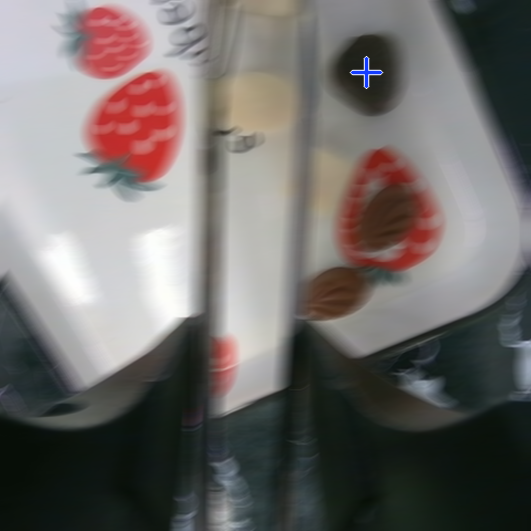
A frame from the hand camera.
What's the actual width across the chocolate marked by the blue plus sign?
My estimate is 1.2 in.

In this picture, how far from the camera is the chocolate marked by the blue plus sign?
Roughly 7.3 in.

